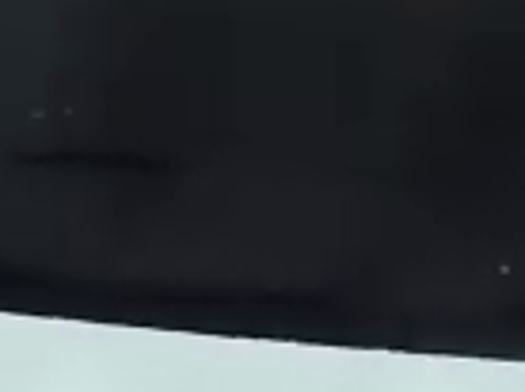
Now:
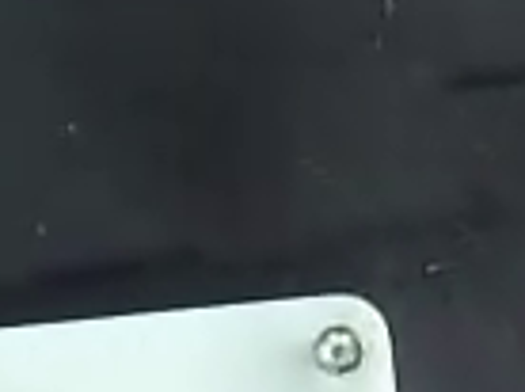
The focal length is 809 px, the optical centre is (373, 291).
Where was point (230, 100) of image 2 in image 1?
out of view
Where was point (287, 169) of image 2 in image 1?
out of view
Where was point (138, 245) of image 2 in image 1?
out of view
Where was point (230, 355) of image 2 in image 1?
out of view
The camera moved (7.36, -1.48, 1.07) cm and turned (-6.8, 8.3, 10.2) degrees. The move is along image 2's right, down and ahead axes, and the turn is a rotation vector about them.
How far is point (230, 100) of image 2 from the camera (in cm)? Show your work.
Same point in image 1: out of view, so can't triangulate
Depth ≈ 17.3 cm
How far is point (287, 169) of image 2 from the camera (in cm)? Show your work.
Same point in image 1: out of view, so can't triangulate
Depth ≈ 17.2 cm
